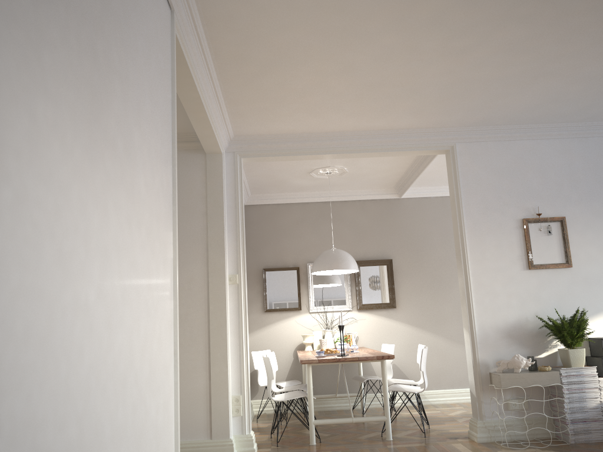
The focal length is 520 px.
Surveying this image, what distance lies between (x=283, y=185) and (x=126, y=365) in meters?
4.93

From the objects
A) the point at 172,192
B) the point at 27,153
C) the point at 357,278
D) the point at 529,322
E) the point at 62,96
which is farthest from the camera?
the point at 357,278

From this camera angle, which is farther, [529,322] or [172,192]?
[529,322]

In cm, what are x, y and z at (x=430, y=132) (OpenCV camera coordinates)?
(119, -95, 484)

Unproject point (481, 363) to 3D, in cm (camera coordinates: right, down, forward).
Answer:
(158, 113, 456)

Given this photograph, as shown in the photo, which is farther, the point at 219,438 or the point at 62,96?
the point at 219,438

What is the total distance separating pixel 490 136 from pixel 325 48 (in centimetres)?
226

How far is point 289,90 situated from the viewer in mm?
3913

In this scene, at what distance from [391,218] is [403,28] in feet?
13.0

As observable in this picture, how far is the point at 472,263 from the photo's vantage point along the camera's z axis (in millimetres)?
4711

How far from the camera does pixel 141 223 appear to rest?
1.94 meters

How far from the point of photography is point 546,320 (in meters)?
4.64

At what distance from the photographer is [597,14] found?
10.2 ft

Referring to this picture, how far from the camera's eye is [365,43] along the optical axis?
331cm

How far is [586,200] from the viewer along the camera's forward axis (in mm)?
4842

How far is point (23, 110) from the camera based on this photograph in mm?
1086

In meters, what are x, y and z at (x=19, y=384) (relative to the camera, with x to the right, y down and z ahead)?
(-0.55, 0.29, 1.02)

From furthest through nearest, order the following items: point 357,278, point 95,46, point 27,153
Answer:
1. point 357,278
2. point 95,46
3. point 27,153

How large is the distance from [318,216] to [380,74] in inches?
132

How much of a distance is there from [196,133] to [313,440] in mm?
2864

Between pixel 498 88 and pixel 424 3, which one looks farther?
pixel 498 88

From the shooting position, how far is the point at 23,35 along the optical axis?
1.10 meters

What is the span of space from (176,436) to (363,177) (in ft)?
14.8
